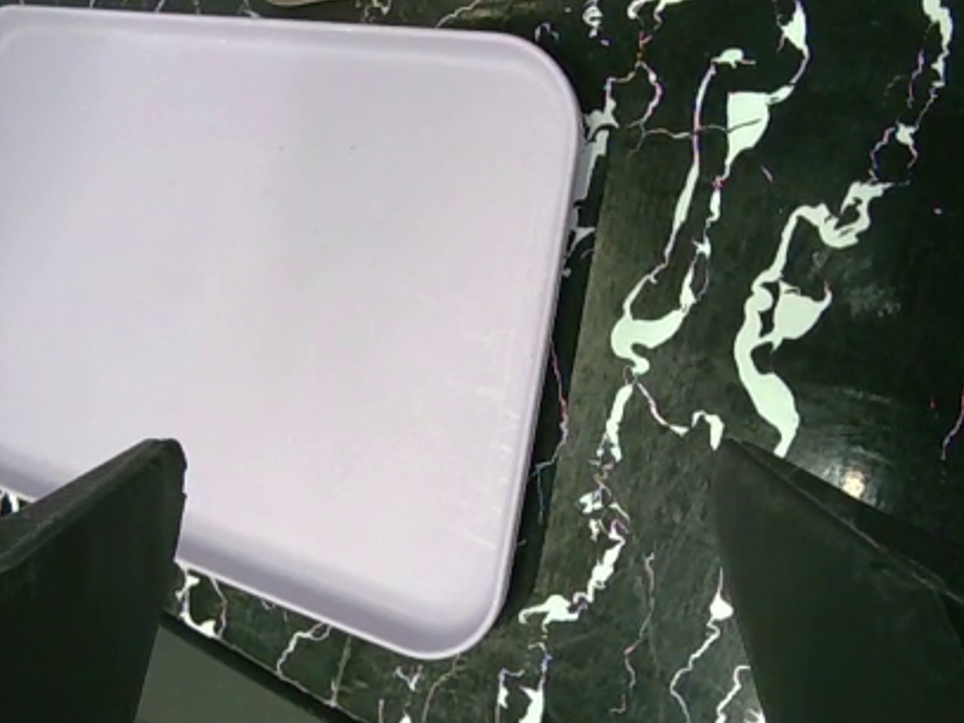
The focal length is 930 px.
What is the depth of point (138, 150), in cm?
39.5
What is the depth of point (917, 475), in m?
0.271
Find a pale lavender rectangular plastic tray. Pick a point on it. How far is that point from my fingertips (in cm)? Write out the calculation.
Where the fingertips would meet: pixel (443, 460), depth ≈ 14.9 cm
Pale lavender rectangular plastic tray: pixel (264, 245), depth ≈ 36.9 cm
Ahead = object depth - fingertip depth = 36.9 - 14.9 = 22.0 cm
Right of the fingertips ≈ -7.4 cm
Down from the fingertips ≈ -5.7 cm
Distance = √(ahead² + right² + down²) = √(22.0² + (-7.4)² + (-5.7)²) = 23.9 cm
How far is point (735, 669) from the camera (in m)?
0.298
